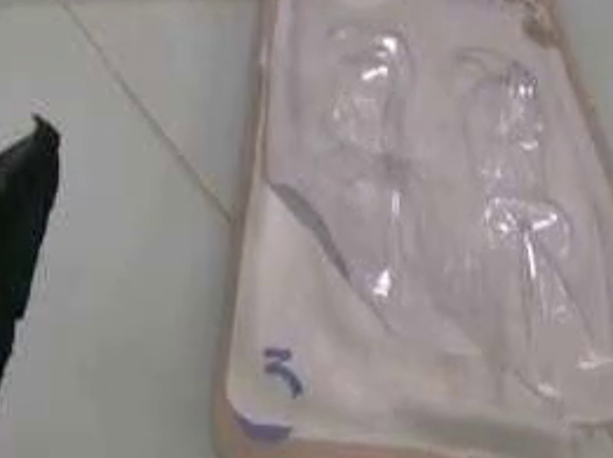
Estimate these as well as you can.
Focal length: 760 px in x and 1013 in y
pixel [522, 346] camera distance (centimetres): 19.4
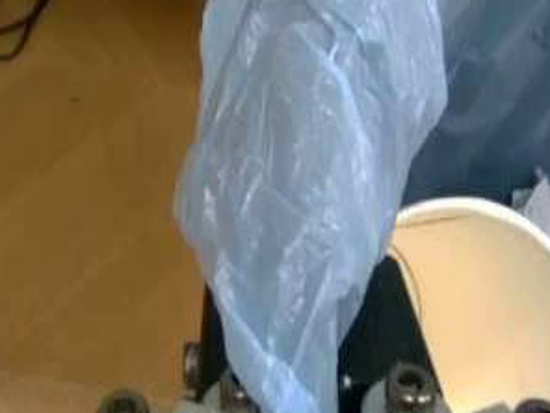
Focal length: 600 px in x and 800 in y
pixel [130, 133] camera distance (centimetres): 97.7
